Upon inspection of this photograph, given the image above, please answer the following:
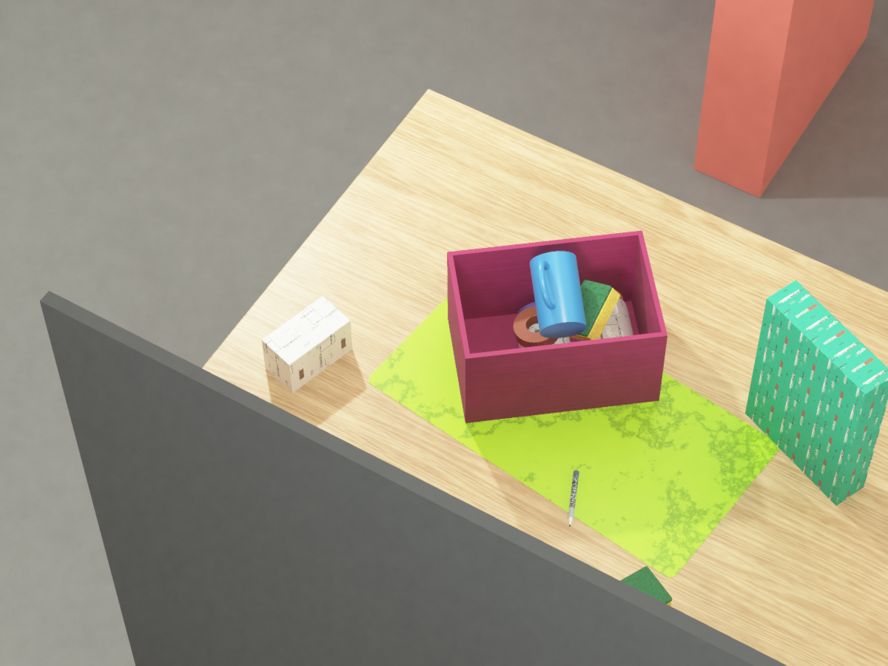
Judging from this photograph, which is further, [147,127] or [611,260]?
[147,127]

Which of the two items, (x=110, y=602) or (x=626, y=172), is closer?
(x=110, y=602)

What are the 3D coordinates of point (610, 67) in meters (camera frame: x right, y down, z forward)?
(0.379, -0.606, 4.968)

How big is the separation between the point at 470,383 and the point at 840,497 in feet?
1.87

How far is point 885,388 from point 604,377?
0.45 meters

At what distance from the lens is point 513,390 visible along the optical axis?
3.26 metres

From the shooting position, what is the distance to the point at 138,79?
495.7cm

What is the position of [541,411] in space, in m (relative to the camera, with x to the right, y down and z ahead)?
(0.148, 0.120, 3.314)

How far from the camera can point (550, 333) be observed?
324.8 cm

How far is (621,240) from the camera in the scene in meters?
3.31

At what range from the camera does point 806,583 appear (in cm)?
314.5

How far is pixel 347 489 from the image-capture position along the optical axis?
276.9 cm

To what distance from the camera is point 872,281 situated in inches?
181.16

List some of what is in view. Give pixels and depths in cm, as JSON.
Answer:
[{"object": "sponge", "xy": [596, 308], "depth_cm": 326.7}, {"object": "pen", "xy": [573, 496], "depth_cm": 322.2}]

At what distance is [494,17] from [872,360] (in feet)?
7.34

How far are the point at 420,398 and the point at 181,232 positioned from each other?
1.49 metres

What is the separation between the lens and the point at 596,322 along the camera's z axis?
3.27 meters

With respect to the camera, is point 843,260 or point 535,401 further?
point 843,260
